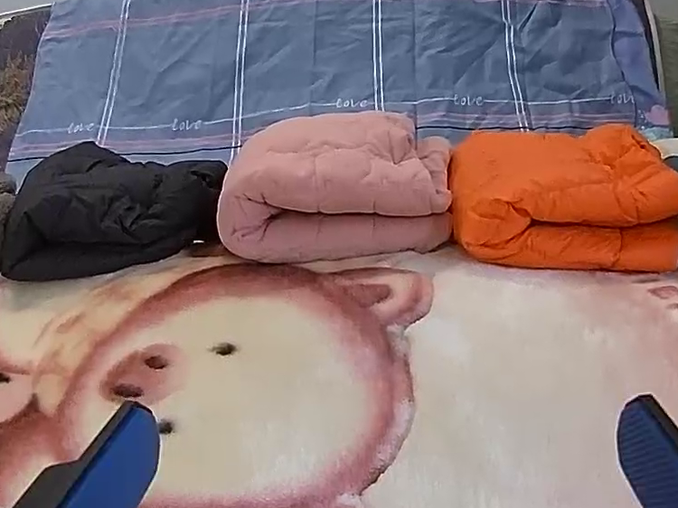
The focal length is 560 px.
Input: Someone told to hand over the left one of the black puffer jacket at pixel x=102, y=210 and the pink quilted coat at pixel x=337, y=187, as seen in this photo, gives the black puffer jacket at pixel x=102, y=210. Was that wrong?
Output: No
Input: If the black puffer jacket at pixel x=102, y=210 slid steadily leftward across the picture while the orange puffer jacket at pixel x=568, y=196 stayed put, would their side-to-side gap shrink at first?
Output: No
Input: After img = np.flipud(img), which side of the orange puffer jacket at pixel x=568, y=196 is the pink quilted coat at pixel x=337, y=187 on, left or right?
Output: Left
